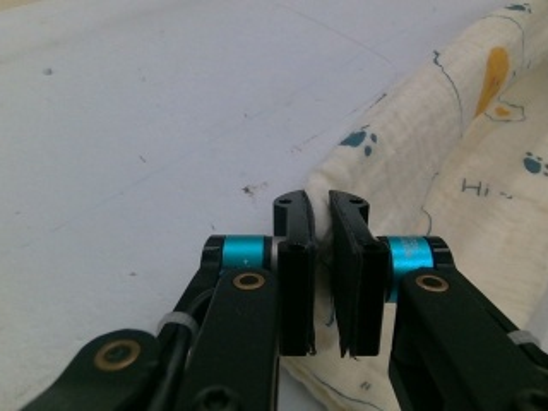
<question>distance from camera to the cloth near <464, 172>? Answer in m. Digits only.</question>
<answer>0.203</answer>
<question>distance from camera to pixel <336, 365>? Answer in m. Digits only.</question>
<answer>0.116</answer>
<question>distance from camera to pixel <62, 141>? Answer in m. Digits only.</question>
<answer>0.197</answer>
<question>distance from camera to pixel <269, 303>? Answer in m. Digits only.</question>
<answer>0.064</answer>
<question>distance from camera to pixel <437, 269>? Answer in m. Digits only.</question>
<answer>0.078</answer>
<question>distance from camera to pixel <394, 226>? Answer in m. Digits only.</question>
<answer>0.161</answer>
